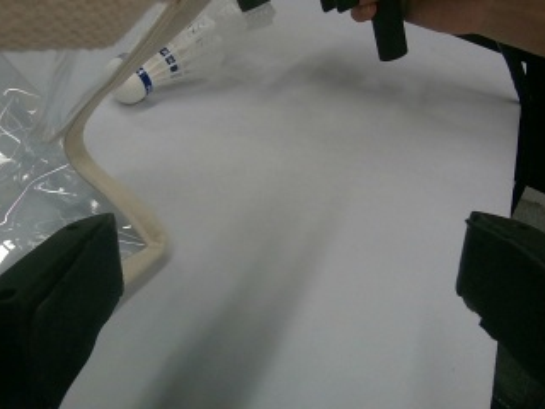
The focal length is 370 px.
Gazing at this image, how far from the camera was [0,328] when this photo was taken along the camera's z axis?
2.16 inches

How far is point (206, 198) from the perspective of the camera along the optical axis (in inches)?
8.03

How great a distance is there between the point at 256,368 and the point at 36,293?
10.5 centimetres

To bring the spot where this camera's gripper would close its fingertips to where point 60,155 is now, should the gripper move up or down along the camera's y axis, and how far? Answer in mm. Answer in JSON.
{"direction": "up", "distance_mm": 35}

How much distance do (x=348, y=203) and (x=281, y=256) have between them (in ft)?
0.210

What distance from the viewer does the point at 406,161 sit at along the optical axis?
0.905 feet

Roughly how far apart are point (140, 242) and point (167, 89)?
149 mm

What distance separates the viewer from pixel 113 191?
0.168 m

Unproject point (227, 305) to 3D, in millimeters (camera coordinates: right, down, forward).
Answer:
(-20, 44, 161)

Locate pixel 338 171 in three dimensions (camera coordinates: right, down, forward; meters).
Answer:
(0.043, -0.022, 0.248)

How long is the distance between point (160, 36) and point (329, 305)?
0.133 meters

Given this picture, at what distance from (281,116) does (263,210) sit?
0.338 feet

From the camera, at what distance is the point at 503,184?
0.283 metres

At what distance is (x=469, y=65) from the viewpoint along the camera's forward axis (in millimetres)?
454

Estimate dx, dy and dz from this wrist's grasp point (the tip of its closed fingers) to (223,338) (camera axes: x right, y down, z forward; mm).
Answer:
(-23, 47, 37)

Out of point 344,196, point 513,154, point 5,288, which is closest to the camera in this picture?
point 5,288

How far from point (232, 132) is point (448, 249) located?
0.154 metres

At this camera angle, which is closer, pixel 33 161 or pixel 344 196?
pixel 33 161

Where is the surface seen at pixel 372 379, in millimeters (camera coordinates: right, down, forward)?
(41, 72, 154)

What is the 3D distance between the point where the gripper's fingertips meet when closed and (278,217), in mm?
93

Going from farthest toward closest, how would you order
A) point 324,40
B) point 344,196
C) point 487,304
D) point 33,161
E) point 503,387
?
point 324,40 → point 344,196 → point 33,161 → point 503,387 → point 487,304

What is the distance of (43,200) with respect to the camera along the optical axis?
17.7 centimetres

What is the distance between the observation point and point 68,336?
6.7 centimetres

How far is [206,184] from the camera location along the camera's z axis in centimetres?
21.2

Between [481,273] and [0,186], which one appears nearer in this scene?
[481,273]

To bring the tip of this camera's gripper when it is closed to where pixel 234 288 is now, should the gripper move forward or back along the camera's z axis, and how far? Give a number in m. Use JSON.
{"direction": "forward", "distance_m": 0.054}

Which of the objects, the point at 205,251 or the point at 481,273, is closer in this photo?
the point at 481,273
